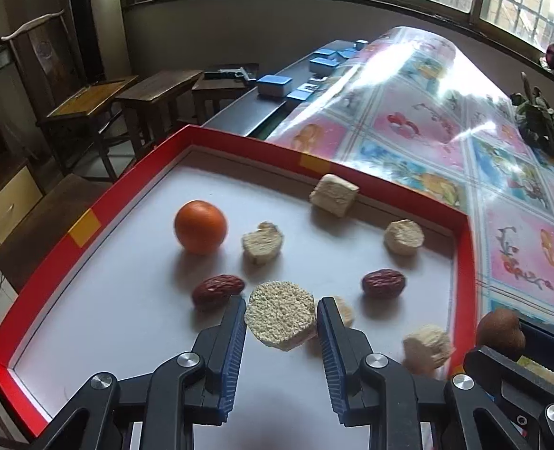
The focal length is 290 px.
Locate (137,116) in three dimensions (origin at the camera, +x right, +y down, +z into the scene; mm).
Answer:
(-678, -534, 1244)

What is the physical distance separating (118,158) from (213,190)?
157.5cm

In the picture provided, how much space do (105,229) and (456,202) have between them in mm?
317

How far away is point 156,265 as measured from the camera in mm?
183

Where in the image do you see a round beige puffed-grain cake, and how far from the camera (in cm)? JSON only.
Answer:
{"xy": [281, 320], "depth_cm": 11.1}

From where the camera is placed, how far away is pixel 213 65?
4.715 feet

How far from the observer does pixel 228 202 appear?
22.5 cm

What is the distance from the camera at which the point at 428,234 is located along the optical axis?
21.5 cm

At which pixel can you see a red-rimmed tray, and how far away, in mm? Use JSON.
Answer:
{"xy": [85, 225], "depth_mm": 177}

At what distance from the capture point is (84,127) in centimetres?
107.1

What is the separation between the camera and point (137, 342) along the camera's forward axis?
0.147 meters

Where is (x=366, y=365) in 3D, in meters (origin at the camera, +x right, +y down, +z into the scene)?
(0.026, 0.040, 0.074)

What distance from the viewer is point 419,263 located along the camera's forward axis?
0.195 metres

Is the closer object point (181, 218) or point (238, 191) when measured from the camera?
point (181, 218)

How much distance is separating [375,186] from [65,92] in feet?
5.365

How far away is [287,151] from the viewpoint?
23.4 cm

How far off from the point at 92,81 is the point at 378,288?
1.824m

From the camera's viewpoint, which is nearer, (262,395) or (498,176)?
(262,395)

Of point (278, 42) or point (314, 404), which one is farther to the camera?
point (278, 42)
